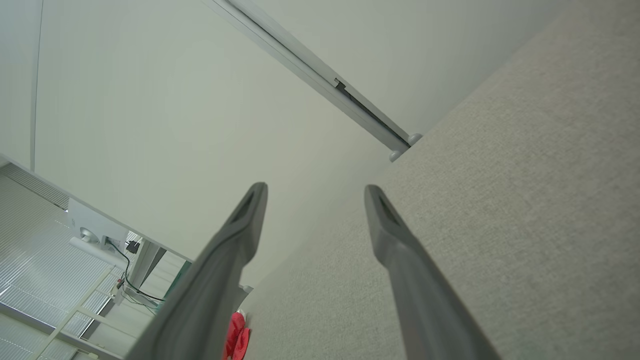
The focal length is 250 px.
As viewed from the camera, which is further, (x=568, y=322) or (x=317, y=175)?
(x=317, y=175)

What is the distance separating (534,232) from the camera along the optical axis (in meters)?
0.170

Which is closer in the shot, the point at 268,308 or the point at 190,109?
the point at 268,308

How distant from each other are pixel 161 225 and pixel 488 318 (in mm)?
1143

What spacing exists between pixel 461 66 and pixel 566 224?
52.9 centimetres

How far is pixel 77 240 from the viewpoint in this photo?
1381 mm

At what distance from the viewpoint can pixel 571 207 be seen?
6.23 inches

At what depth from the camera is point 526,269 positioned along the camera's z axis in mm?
161

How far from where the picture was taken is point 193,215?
0.946 m

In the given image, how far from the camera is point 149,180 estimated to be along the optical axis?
0.877 meters

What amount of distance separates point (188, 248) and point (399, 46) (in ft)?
3.628

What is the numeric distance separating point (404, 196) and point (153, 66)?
28.48 inches

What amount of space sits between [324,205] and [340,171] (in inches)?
5.97

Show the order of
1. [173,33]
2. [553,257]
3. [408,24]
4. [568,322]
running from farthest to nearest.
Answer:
[173,33] > [408,24] > [553,257] > [568,322]

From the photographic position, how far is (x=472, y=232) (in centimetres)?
21.0

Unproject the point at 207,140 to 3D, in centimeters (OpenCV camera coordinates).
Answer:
(-34.3, -11.4, 75.6)

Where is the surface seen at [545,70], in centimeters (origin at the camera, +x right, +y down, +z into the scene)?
(24.4, -11.4, 25.0)

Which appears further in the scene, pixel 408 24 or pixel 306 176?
pixel 306 176

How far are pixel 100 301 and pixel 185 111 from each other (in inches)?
106.78

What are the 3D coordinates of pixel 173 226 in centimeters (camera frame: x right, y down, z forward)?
(-59.3, 20.3, 99.7)

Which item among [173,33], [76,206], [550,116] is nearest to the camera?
[550,116]

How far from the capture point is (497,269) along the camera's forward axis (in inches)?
6.94

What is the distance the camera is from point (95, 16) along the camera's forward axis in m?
0.593
